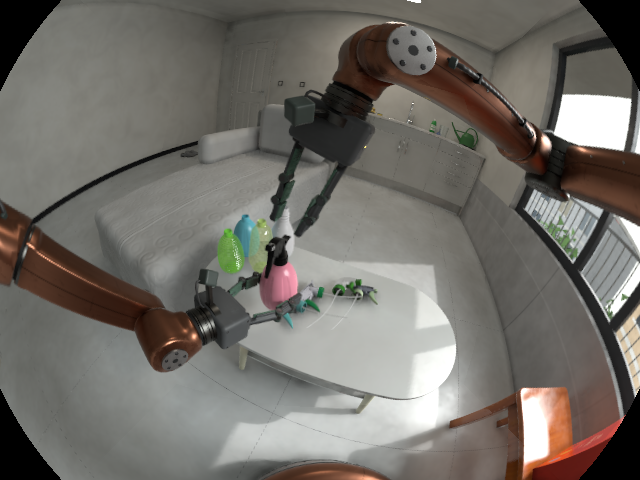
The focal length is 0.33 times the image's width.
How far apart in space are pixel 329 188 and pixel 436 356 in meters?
0.533

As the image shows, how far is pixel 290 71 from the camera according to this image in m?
2.649

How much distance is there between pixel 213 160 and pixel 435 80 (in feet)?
5.393

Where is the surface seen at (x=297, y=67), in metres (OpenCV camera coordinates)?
(-0.357, -2.737, 2.584)

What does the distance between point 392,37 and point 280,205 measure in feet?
0.893

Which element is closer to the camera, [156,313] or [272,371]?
[156,313]

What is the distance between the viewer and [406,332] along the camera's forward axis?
0.529m

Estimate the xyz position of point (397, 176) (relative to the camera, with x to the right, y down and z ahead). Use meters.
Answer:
(0.989, -0.811, 2.509)

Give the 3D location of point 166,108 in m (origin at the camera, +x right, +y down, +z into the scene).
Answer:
(-2.471, -2.117, 2.322)

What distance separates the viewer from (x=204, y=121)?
3240 millimetres

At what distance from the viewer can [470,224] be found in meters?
2.069

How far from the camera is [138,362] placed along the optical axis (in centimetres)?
56.5

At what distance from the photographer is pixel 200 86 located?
2709mm

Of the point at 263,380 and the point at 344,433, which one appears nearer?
the point at 344,433

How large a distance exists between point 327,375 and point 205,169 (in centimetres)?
147.1

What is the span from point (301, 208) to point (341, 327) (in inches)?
45.10

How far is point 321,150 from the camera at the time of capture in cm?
24.5

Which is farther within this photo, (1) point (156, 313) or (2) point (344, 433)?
(2) point (344, 433)

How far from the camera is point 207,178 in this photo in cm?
119.0

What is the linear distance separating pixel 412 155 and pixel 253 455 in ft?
9.568

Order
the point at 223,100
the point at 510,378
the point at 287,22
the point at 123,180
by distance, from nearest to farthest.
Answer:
the point at 510,378 < the point at 123,180 < the point at 287,22 < the point at 223,100

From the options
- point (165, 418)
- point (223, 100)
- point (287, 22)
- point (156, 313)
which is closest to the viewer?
point (156, 313)

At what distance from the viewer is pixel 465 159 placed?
80.97 inches
